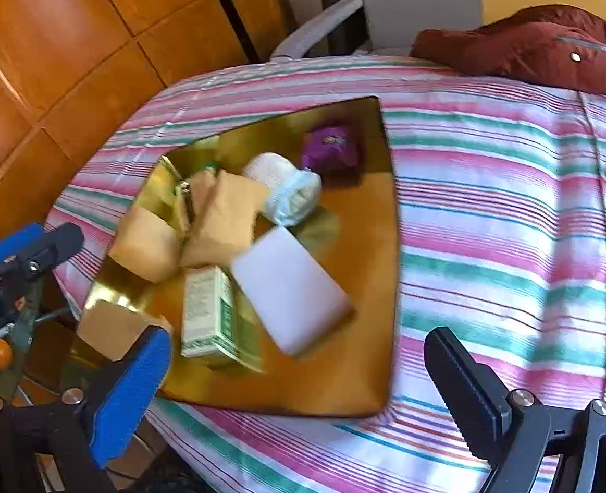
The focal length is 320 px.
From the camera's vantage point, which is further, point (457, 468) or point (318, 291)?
point (318, 291)

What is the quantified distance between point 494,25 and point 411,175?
0.415 m

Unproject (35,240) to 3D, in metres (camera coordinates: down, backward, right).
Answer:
(-0.002, -0.127, -0.142)

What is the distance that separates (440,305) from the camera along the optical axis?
20.2 centimetres

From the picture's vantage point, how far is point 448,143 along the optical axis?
279 millimetres

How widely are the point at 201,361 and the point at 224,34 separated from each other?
46.35 inches

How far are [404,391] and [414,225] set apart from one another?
0.129 metres

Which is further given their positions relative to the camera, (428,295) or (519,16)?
(519,16)

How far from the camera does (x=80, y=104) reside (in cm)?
66.3

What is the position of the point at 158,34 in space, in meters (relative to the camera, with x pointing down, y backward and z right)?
(-0.670, -0.779, -0.460)

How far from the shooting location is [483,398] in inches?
2.74

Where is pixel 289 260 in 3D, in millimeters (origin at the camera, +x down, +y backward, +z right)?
(10, -241, -10)

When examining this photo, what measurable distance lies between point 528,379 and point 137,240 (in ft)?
1.072

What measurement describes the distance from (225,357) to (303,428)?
0.076 m

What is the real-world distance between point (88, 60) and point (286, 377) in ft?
3.098

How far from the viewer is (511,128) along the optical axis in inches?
10.42

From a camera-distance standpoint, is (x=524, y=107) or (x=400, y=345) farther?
(x=524, y=107)

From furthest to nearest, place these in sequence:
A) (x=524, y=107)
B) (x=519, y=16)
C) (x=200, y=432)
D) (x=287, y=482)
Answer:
1. (x=519, y=16)
2. (x=524, y=107)
3. (x=200, y=432)
4. (x=287, y=482)

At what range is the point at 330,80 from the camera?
0.433 m

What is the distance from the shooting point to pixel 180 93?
646mm

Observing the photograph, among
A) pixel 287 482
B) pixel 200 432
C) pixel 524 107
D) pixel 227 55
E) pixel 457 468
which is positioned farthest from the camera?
pixel 227 55

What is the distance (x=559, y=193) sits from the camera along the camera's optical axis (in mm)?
218

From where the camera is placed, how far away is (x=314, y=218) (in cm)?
28.7
